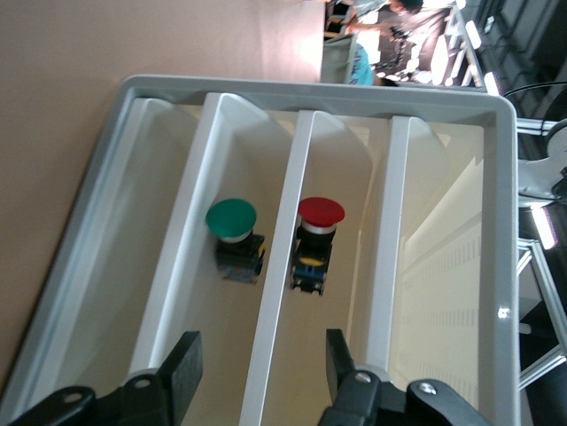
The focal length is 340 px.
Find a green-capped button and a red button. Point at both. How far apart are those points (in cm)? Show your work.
Green-capped button: pixel (231, 219), depth ≈ 26.4 cm
Red button: pixel (322, 212), depth ≈ 26.6 cm
Difference in the image plane ≈ 7.0 cm
Depth difference = 26.6 - 26.4 = 0.2 cm
Straight-line distance = √(difference in the image plane² + depth difference²) = √(7.0² + 0.2²) = 7.0 cm
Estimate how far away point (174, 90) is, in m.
0.263
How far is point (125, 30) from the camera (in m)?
0.272
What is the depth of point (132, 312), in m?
0.283
